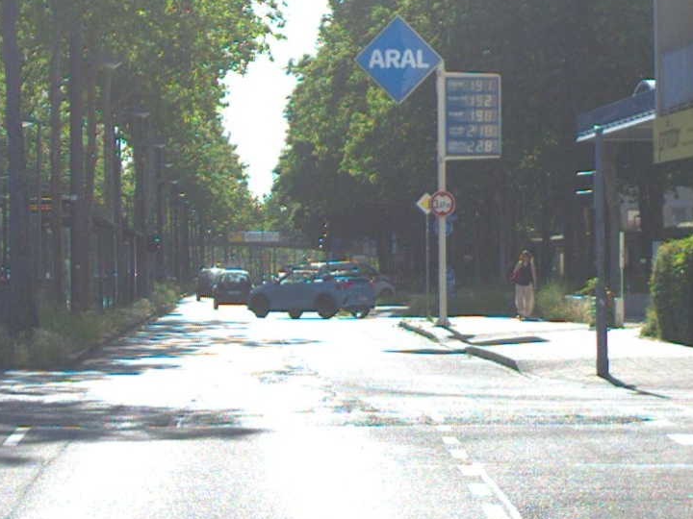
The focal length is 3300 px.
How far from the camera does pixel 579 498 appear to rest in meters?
21.3

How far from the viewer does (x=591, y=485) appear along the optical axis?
22.5 meters

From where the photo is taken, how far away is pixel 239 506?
809 inches

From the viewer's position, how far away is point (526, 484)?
886 inches

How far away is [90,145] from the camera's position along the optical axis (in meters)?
67.0

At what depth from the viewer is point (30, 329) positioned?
168 feet
